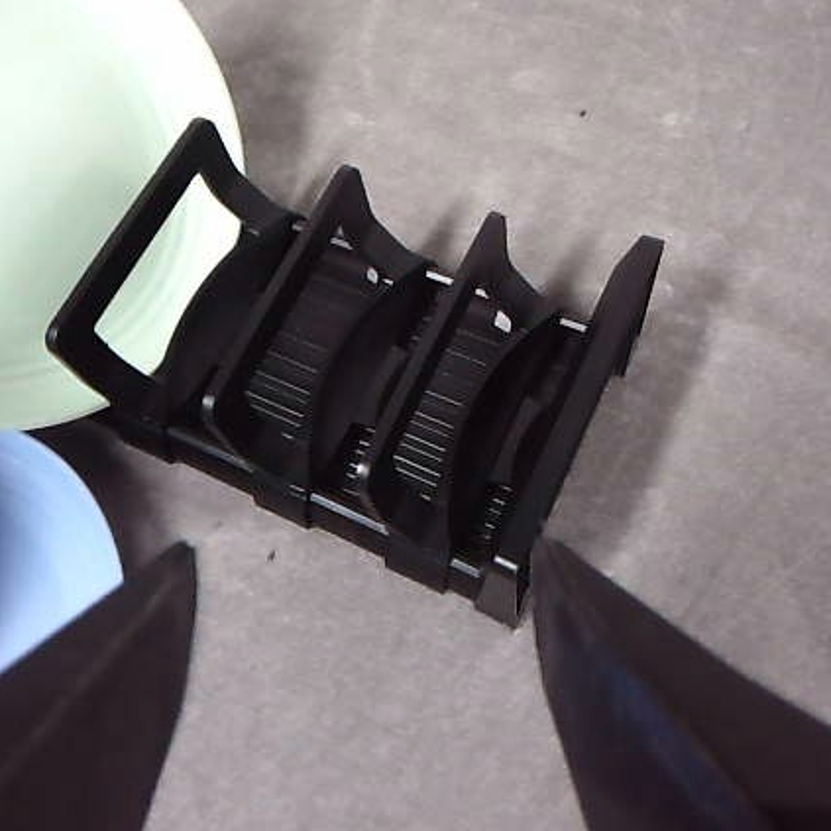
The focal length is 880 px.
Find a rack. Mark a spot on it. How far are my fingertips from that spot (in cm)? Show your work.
Where the fingertips would meet: pixel (366, 569), depth ≈ 12.3 cm
Rack: pixel (403, 407), depth ≈ 27.0 cm
Forward = object depth - fingertip depth = 27.0 - 12.3 = 14.7 cm
Right of the fingertips ≈ 1.2 cm
Down from the fingertips ≈ -1.4 cm
Straight-line distance = √(forward² + right² + down²) = √(14.7² + 1.2² + (-1.4)²) = 14.8 cm
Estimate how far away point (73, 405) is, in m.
0.328
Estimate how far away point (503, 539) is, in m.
0.249
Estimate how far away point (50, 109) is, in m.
0.347
